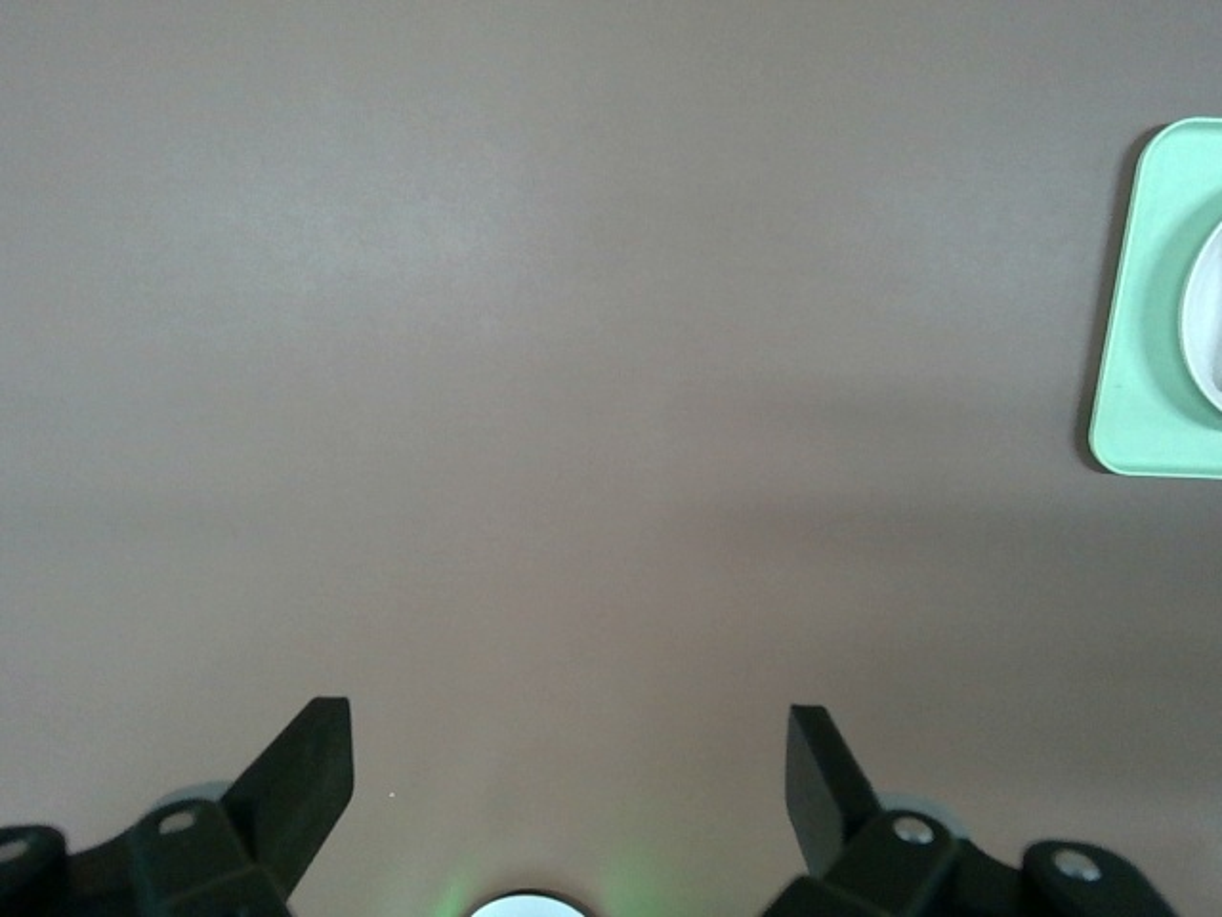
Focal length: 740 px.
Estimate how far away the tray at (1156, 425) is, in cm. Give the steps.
Physical span: about 25.7 cm
Opposite edges: (1156, 136), (1156, 474)
Apparent span = 474 - 136 = 338 px
Depth = focal length * physical span / apparent span = 740 * 25.7 / 338 = 56.3 cm
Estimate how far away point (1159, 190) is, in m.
0.55
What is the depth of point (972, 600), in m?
0.62
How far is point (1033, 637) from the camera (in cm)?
62.5
